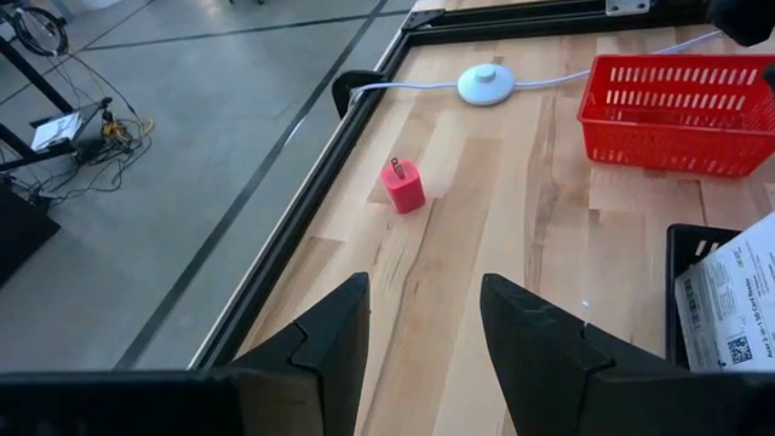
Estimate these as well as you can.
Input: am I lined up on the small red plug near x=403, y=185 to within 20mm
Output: No
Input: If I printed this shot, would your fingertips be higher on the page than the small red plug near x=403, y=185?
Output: No.
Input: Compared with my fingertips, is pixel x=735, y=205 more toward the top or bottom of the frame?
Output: Pixel x=735, y=205 is closer to the top edge than the fingertips.
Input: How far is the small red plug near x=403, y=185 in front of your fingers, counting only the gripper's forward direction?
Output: Close to 27.2cm.
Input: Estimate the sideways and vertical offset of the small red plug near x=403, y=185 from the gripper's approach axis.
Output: Go 0.1cm to the right and 4.1cm down.
